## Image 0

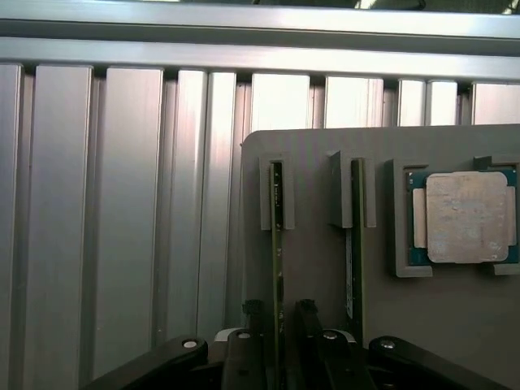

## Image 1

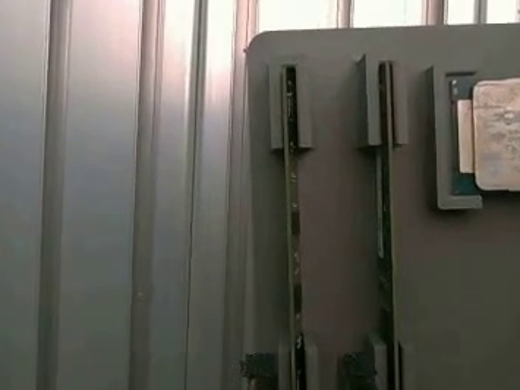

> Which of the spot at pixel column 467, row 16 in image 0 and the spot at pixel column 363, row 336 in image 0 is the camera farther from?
the spot at pixel column 467, row 16 in image 0
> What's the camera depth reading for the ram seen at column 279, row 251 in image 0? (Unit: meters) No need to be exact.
around 0.15 metres
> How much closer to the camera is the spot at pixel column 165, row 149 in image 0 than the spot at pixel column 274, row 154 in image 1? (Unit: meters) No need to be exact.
0.06 metres
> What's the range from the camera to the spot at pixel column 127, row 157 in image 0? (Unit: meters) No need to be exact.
around 0.17 metres
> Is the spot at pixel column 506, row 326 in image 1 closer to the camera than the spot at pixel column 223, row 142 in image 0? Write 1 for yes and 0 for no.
0
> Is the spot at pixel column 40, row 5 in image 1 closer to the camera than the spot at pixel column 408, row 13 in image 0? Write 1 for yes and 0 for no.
0
